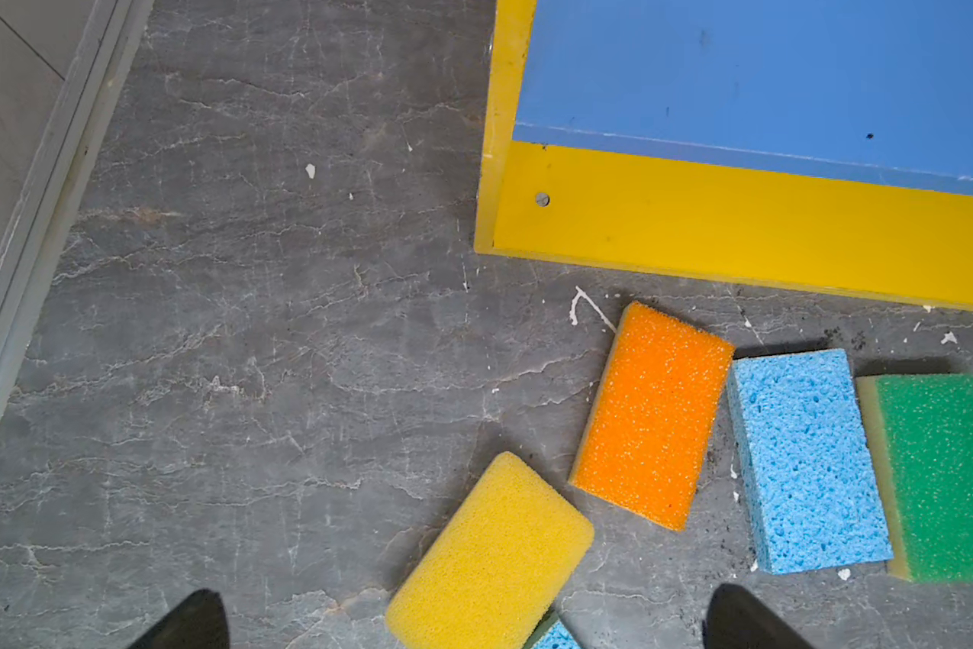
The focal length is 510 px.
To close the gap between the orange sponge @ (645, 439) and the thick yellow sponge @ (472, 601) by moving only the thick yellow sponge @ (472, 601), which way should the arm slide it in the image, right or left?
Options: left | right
right
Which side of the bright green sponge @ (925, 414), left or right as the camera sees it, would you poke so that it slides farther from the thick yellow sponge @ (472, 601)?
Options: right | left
left
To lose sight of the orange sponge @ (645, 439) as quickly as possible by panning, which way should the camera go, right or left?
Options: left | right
left
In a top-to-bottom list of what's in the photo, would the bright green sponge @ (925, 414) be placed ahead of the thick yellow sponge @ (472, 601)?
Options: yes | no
yes
